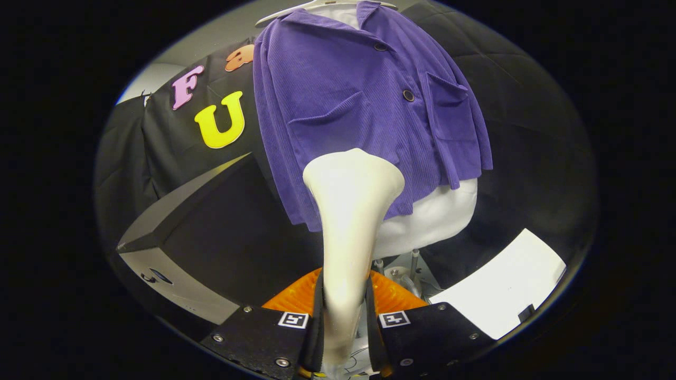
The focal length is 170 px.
**Camera-to-spot at pixel (293, 207) range? Answer in a sentence.**
The camera is 33 centimeters from the spot at pixel (293, 207).

**farther from camera: the garment steamer at (351, 210) or the purple jacket at (348, 100)? Tell me briefly.**
The purple jacket, by depth.

**So how far is the purple jacket at (348, 100) from the spot at pixel (293, 207)? Tell me briefly.**
Just about 24 centimeters.

**From where this photo was taken, how far away is the spot at pixel (468, 189)? Tell me briefly.**
Roughly 28 centimeters.

**hey which is further back, the spot at pixel (369, 74) or the spot at pixel (331, 282)
Tell me briefly.**
Probably the spot at pixel (369, 74).

**quick q: the spot at pixel (243, 139) under 160 centimeters from the cam?**
yes

